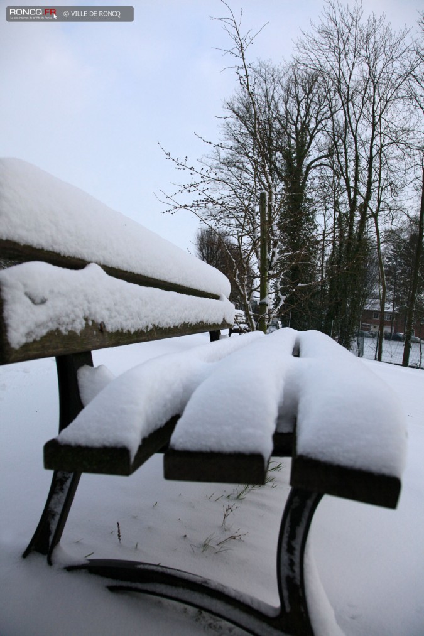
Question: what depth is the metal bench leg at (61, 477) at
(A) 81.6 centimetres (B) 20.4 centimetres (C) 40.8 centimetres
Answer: (A) 81.6 centimetres

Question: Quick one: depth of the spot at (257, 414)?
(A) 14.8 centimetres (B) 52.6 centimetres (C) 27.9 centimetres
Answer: (B) 52.6 centimetres

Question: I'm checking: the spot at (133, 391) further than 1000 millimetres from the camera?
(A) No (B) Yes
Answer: (A) No

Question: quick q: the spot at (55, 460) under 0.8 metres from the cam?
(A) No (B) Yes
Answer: (B) Yes

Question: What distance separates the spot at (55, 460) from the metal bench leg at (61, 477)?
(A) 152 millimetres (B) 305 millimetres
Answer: (B) 305 millimetres

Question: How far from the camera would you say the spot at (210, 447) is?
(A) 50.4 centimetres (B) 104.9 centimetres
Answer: (A) 50.4 centimetres

